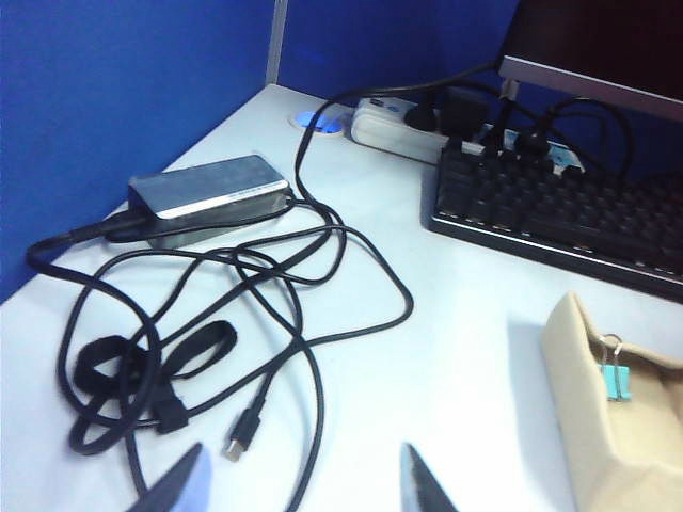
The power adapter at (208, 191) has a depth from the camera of 0.342 m.
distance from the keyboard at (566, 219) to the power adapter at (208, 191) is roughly 0.297 m
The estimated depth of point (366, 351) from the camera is 0.296 m.
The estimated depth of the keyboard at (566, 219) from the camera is 0.421 m.
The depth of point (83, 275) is 0.244 m.
